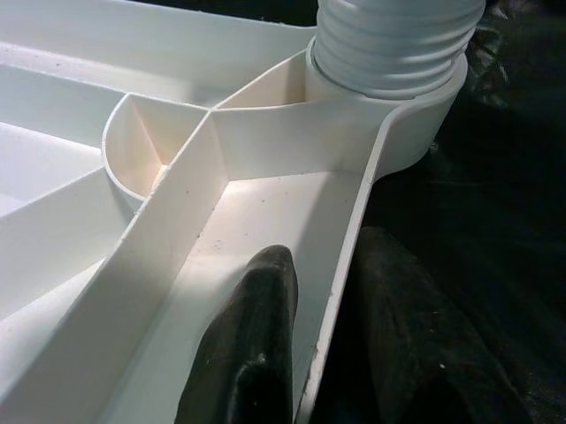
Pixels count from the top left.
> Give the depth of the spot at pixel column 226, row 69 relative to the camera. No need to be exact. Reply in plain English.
It's roughly 170 mm from the lens.
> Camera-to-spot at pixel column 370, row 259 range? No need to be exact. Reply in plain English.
Depth: 78 mm.
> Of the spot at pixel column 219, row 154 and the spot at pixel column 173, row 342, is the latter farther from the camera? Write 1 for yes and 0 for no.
0
